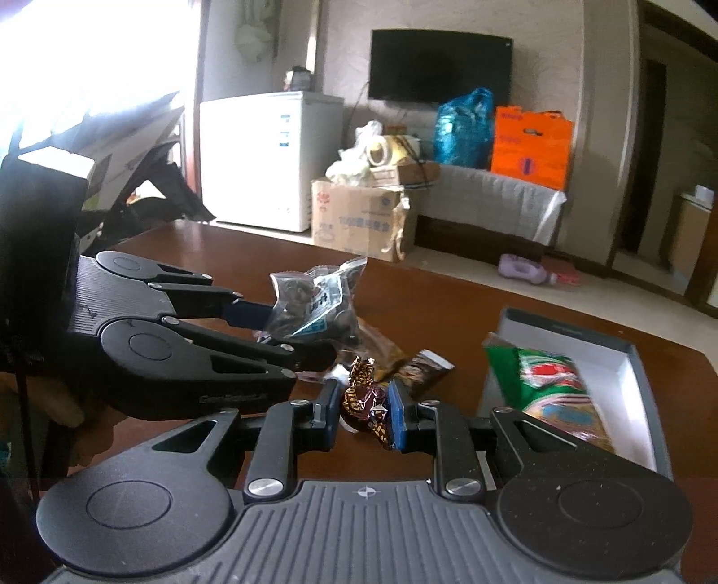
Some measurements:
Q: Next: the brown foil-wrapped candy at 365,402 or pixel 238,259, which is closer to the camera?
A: The brown foil-wrapped candy at 365,402
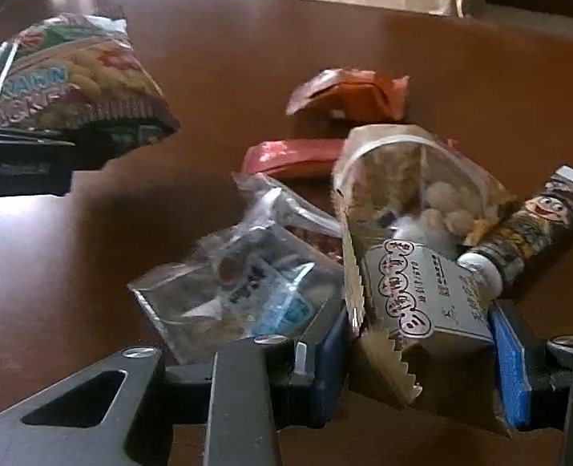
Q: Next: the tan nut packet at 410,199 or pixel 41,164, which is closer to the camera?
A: Pixel 41,164
